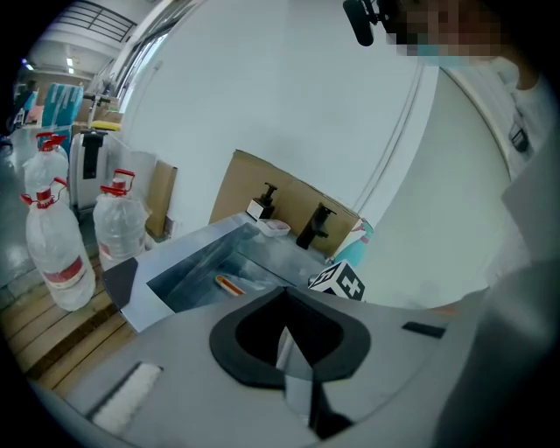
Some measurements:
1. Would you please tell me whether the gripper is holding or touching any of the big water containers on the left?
No, the gripper is not holding or touching any of them.
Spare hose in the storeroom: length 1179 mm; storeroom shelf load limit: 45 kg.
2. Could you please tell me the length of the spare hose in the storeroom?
The spare hose is 1179 mm long.
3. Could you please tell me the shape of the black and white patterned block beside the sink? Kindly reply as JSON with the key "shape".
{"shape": "cube"}
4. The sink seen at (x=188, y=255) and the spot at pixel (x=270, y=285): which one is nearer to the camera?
the sink seen at (x=188, y=255)
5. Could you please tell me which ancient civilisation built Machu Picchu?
The Inca
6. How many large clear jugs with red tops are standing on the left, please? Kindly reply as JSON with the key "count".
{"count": 3}
